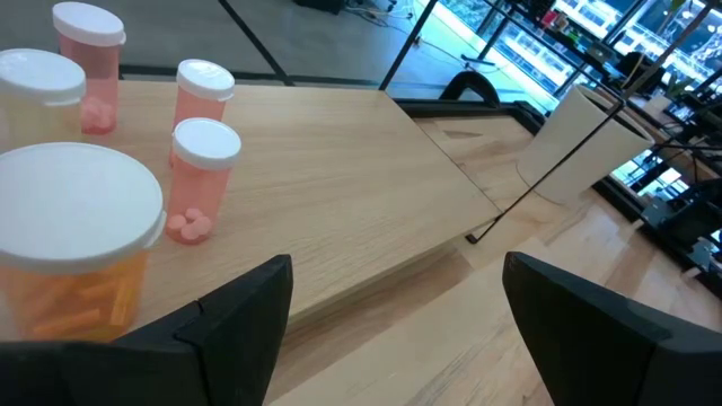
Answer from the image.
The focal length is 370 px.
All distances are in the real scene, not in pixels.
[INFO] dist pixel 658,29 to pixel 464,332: 409.2 centimeters.
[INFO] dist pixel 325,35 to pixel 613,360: 316.1 centimeters.
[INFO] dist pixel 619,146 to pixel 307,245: 46.8 centimeters.
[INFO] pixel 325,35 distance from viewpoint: 288.6 centimeters.
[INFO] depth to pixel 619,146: 48.1 centimeters.
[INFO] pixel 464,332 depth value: 29.2 centimeters.
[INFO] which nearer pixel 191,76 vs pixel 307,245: Pixel 191,76.
